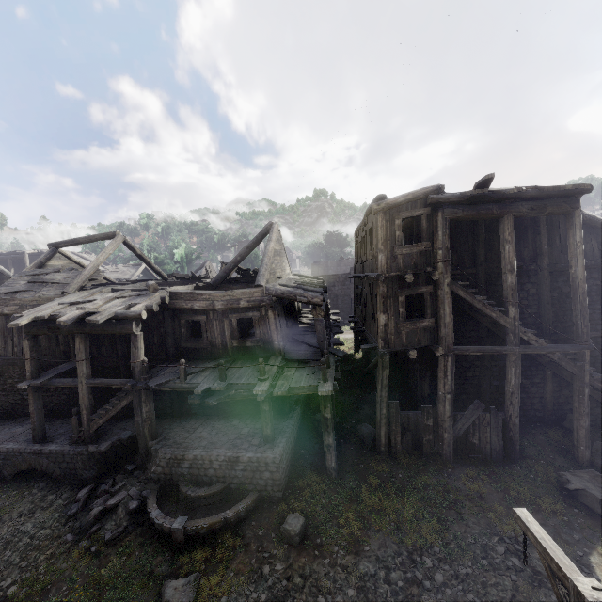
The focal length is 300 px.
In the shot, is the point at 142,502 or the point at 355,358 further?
the point at 355,358

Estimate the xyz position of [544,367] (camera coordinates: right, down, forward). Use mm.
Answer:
(10356, 2824, 12820)

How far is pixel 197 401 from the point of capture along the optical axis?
10648mm

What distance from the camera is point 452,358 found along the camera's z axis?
10969mm

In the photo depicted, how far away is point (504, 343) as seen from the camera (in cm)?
1296

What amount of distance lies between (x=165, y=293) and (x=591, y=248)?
18059mm

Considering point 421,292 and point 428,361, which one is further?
point 428,361

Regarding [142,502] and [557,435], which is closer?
[142,502]

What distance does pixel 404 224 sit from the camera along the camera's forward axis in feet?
50.0

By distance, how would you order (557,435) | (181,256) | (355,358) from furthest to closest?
(181,256), (355,358), (557,435)

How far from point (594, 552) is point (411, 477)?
4.76m

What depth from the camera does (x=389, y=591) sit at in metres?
7.57

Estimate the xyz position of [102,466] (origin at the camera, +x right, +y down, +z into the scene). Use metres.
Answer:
(-7.79, 6.46, 11.78)

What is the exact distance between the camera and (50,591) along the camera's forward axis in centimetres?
820

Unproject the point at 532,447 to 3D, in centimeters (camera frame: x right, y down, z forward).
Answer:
(898, 567, 1166)

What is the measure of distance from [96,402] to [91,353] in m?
2.37

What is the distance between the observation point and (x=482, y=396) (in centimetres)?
1304

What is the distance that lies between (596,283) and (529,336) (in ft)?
15.9

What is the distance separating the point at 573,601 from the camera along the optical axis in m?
3.69

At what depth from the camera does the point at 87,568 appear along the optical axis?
341 inches

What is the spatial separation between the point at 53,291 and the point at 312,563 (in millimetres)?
15632

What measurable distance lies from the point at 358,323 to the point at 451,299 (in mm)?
7161

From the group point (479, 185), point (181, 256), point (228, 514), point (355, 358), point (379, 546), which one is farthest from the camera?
point (181, 256)
